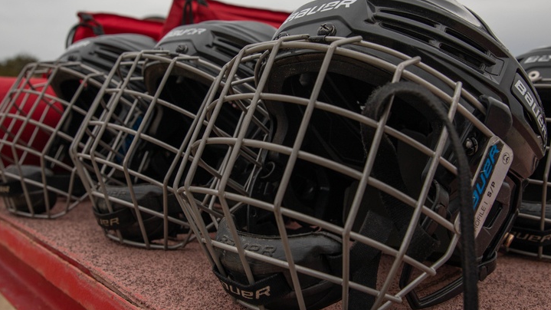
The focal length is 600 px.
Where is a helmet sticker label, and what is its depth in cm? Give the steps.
Position in the image: (490, 179)
Edges: (475, 234), (501, 140)
Apparent size = √((501 - 475)² + (234 - 140)²) = 98 px
Physical size ≈ 7.4 cm
Distance from the camera = focal length · physical size / apparent size = 600 · 7.4 / 98 = 45.3 cm
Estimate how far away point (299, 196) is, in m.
0.625
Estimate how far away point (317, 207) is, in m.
0.621
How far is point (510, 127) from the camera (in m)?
0.459
